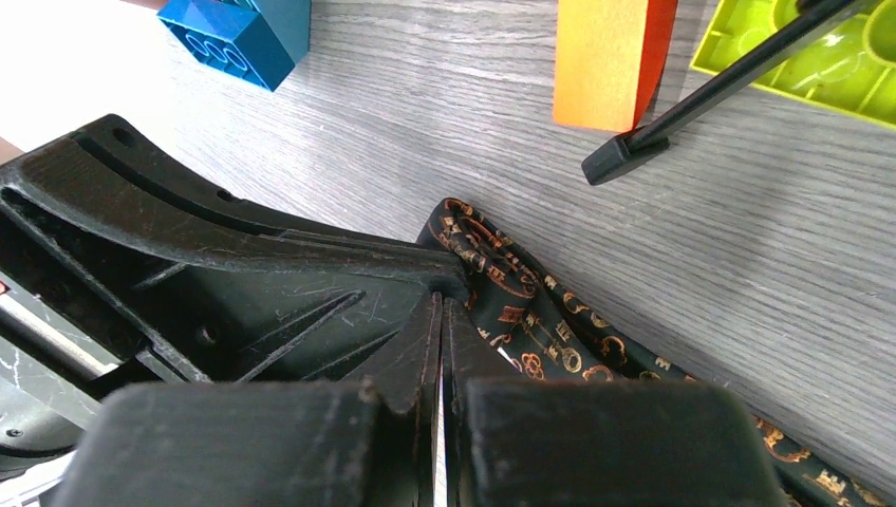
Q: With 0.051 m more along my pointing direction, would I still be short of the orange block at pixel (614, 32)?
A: no
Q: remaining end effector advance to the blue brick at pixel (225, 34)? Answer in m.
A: The gripper's remaining advance to be level with the blue brick at pixel (225, 34) is 0.124 m.
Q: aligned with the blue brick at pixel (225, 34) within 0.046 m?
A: no
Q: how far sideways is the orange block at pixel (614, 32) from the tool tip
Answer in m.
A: Lining my fingers up with the orange block at pixel (614, 32) takes a sideways move of 0.042 m right.
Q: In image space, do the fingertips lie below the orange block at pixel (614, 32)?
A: Yes.
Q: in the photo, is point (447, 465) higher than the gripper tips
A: No.
